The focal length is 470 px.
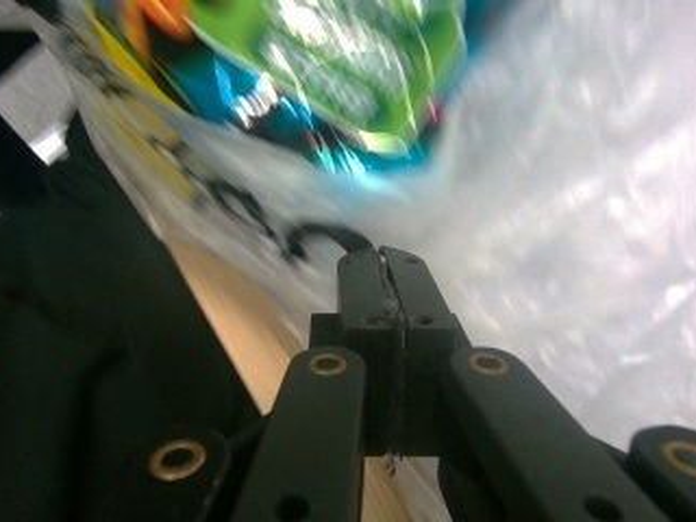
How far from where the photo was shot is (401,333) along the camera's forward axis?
8.0 cm

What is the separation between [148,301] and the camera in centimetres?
24.2

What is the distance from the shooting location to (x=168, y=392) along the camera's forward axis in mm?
217

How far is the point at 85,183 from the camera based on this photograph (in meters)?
0.342

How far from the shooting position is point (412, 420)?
3.20 inches

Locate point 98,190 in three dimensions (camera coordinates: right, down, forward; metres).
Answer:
(-0.177, -0.050, 0.331)

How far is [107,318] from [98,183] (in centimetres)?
13.7

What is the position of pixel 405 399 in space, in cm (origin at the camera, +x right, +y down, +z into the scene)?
(1.0, 2.4, 8.1)

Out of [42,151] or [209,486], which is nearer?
[209,486]

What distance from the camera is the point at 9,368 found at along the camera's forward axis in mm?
214

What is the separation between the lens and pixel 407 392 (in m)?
0.081

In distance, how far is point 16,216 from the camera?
309 mm

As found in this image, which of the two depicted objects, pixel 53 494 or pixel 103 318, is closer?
pixel 53 494

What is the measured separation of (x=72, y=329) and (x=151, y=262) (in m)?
0.051

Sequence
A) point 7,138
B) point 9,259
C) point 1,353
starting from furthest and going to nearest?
point 7,138, point 9,259, point 1,353

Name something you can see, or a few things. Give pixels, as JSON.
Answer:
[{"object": "film", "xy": [618, 218]}]

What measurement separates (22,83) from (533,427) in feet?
5.309

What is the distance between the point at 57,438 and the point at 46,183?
0.248m
